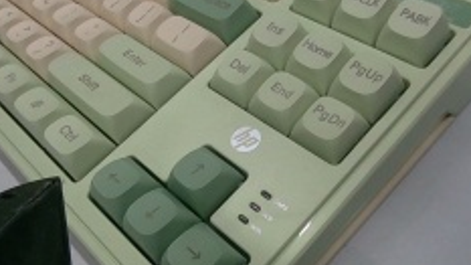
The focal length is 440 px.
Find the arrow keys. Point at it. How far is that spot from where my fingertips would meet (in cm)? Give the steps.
Where the fingertips would meet: pixel (272, 187), depth ≈ 11.2 cm
Arrow keys: pixel (170, 213), depth ≈ 12.7 cm
Ahead = object depth − fingertip depth = 12.7 − 11.2 = 1.5 cm
Right of the fingertips ≈ -2.8 cm
Down from the fingertips ≈ 0.8 cm
Distance = √(ahead² + right² + down²) = √(1.5² + (-2.8)² + 0.8²) = 3.3 cm
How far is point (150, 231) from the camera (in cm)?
12.4
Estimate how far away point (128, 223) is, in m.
0.13
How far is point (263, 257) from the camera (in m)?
0.12
